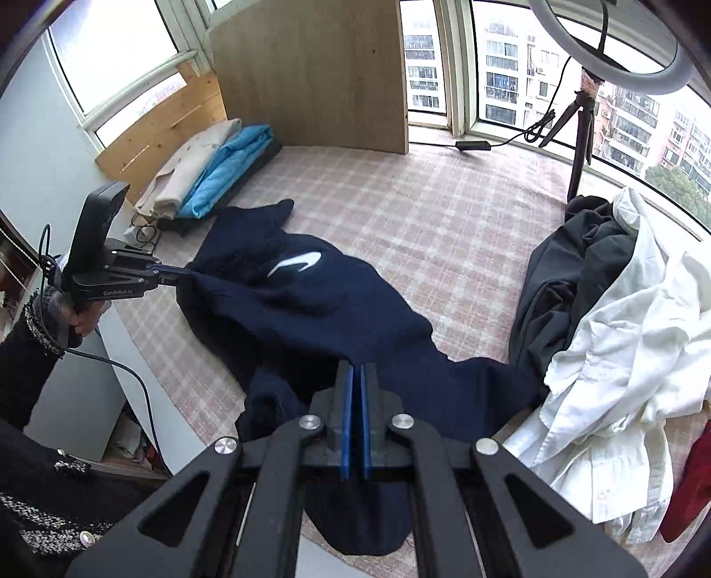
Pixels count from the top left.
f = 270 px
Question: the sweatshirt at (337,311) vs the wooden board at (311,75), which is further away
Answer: wooden board

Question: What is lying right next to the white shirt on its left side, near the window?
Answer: A crumpled dark grey garment

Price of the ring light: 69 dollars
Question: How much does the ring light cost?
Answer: 69 dollars

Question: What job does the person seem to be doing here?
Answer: Folding or arranging clothes

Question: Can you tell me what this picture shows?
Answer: A person uses hand-held grippers on a dark navy garment spread over a checked surface by the windows, with other clothes piled around it.

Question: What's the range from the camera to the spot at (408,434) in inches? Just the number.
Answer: 2.7

